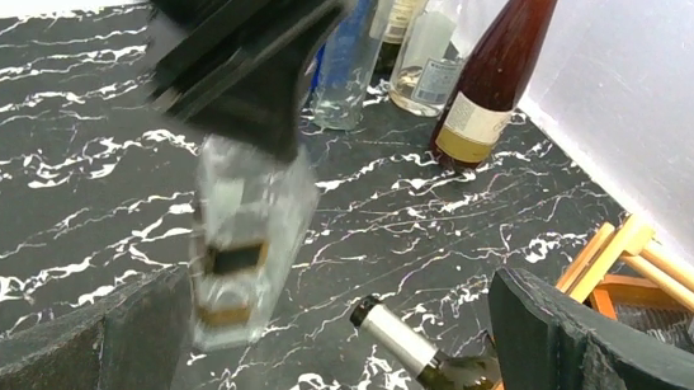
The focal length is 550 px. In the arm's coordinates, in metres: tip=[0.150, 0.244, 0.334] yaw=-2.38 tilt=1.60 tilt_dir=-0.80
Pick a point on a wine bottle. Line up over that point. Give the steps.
Wine bottle: at (457, 379)
Where the gripper would land: below the picture
Error right in the picture ≈ 0.130 m
Error up in the picture ≈ 0.089 m
Picture right, in the arm's axes = (cos(yaw), sin(yaw)) = (cos(-2.38), sin(-2.38)) = (-0.724, -0.690)
Picture up, in the arm's axes = (-sin(yaw), cos(yaw)) = (0.690, -0.724)
Move = error right × picture right + error up × picture up = 0.130 × (-0.724, -0.690) + 0.089 × (0.690, -0.724) = (-0.033, -0.154) m
Goal = tip + move = (0.150, 0.244) + (-0.033, -0.154) = (0.117, 0.090) m
Distance to move = √((-0.033)² + (-0.154)²) = 0.157 m
Lined up before moving (within 0.02 m)? 0.157 ≥ 0.02, so no
